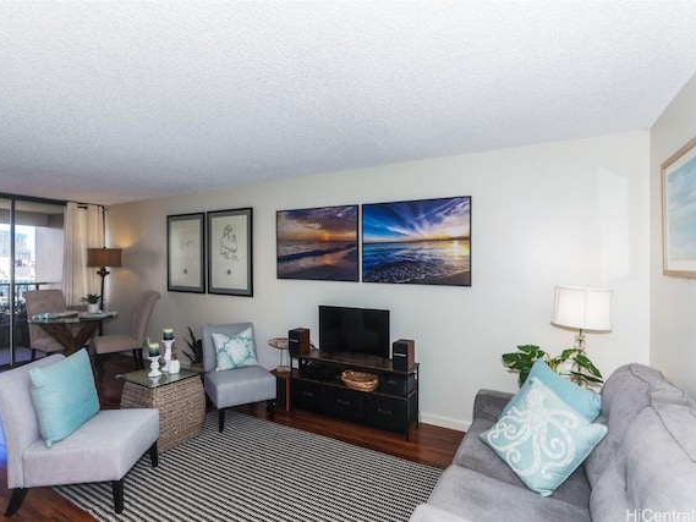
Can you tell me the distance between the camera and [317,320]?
4010 mm

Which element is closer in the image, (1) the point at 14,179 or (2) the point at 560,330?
(2) the point at 560,330

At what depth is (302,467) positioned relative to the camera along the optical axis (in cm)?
268

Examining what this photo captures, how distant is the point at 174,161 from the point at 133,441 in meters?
2.36

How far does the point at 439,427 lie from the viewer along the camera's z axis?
3.37 m

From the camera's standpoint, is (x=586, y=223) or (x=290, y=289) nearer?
(x=586, y=223)

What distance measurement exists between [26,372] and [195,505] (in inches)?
52.5

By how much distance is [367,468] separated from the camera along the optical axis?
269 cm

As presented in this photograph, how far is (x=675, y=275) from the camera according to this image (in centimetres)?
216

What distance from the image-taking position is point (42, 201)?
17.1 ft

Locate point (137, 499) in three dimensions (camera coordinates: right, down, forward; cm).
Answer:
(-134, 151, 229)

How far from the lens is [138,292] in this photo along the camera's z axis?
557 cm

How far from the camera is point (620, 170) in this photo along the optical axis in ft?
9.01

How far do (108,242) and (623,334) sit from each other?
22.3 feet

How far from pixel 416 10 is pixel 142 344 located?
197 inches

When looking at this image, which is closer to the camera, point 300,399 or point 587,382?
point 587,382

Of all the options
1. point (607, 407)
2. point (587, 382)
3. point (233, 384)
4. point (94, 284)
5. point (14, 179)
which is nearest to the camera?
point (607, 407)

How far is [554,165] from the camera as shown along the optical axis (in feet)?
9.68

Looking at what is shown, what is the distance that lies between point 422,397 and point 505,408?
1.41 m

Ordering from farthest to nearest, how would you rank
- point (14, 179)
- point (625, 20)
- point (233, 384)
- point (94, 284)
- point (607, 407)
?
1. point (94, 284)
2. point (14, 179)
3. point (233, 384)
4. point (607, 407)
5. point (625, 20)

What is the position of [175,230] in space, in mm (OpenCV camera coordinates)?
(-2429, -429, 5095)

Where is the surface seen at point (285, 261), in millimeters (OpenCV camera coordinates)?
(-720, 1, 4199)

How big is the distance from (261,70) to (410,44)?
0.71 meters
